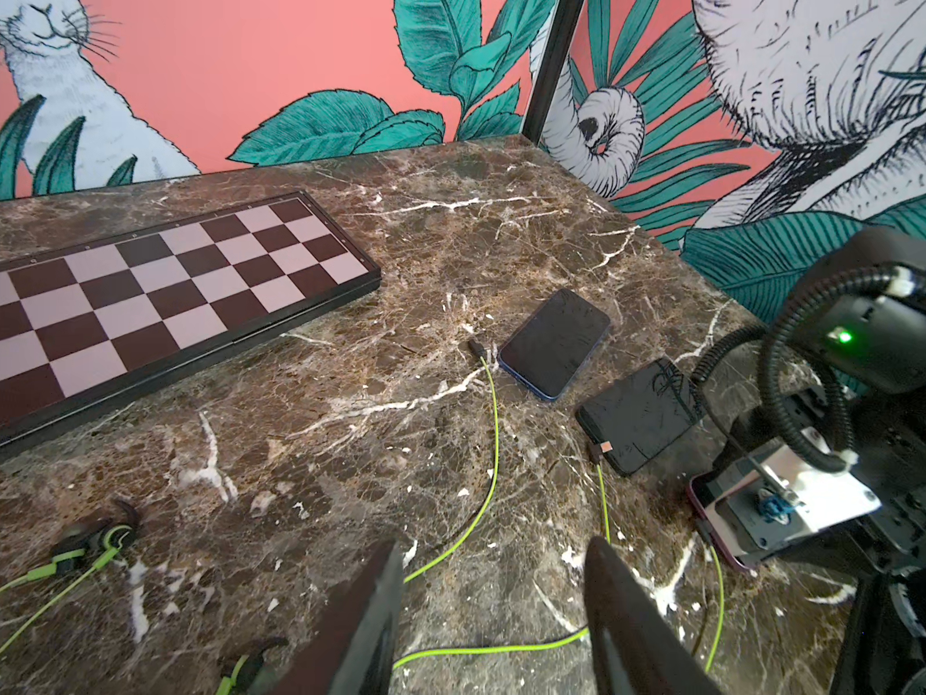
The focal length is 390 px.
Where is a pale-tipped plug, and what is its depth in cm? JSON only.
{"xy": [603, 448], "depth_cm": 34.1}
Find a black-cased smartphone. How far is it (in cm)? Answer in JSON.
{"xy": [643, 415], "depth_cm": 38.2}
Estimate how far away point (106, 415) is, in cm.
27.0
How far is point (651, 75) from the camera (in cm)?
62.5
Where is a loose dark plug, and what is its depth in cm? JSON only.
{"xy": [476, 347], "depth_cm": 38.4}
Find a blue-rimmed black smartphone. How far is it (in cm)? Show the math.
Location: (553, 342)
Edge pixels: (527, 320), (583, 364)
Size in pixels = √((583 - 527)² + (364 - 320)²) = 71 px
Physical size ≈ 7.3 cm
Depth = focal length × physical size / size in pixels = 390 × 7.3 / 71 = 40.1 cm
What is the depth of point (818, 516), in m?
0.237
